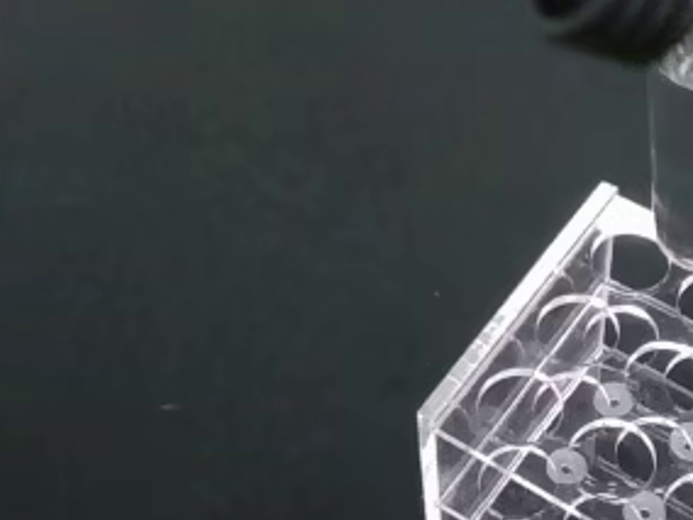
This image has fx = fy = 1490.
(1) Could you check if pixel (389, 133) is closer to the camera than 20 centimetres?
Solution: No
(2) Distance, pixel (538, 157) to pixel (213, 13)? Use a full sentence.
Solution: Measured point to point, pixel (538, 157) and pixel (213, 13) are 12.5 centimetres apart.
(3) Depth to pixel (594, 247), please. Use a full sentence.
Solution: Pixel (594, 247) appears at a camera distance of 36.3 centimetres.
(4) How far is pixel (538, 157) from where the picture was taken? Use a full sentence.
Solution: The range from the camera to pixel (538, 157) is 45.9 centimetres.
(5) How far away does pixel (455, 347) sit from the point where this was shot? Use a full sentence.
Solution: Measured from the camera, pixel (455, 347) is 42.2 centimetres away.
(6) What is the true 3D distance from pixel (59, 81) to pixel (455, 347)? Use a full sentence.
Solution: The actual distance between pixel (59, 81) and pixel (455, 347) is close to 16.3 centimetres.
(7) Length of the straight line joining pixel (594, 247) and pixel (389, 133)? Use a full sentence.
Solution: The distance from pixel (594, 247) to pixel (389, 133) is 12.2 centimetres.
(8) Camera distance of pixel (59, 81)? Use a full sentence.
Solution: Relative to the camera, pixel (59, 81) sits at a depth of 49.2 centimetres.
